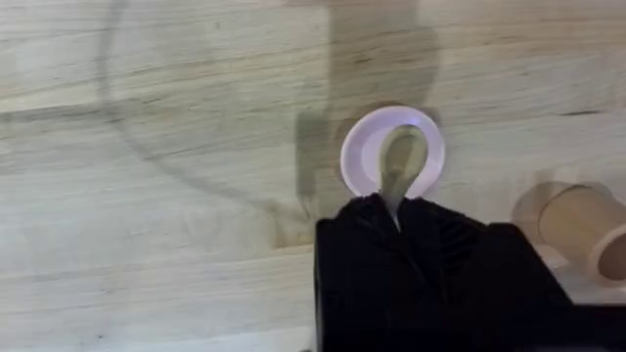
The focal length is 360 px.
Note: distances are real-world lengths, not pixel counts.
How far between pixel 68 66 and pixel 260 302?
238 mm

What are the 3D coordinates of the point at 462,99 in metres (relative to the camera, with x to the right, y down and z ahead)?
(0.112, -0.059, 0.263)

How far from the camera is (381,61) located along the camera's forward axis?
25.0cm

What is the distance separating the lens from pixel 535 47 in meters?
0.25

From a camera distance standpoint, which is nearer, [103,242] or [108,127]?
[108,127]

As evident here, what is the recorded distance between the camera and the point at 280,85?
25.3cm

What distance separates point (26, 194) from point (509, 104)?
372mm

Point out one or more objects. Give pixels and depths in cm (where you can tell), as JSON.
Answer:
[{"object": "pink plate", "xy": [361, 155], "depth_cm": 27.0}, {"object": "spoon", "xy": [393, 175]}]

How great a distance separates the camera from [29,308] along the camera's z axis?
1.030ft

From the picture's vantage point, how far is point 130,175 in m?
0.27

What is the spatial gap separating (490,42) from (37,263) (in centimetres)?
39.4

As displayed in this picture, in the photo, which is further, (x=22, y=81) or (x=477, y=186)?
(x=477, y=186)

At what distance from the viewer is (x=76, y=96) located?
0.25 m

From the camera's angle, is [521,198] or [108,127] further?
[521,198]

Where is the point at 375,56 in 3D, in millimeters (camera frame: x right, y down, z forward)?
(45, -86, 249)

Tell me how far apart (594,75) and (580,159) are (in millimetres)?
66

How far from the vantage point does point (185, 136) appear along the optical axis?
0.26 metres

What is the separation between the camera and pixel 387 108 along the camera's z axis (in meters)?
0.25
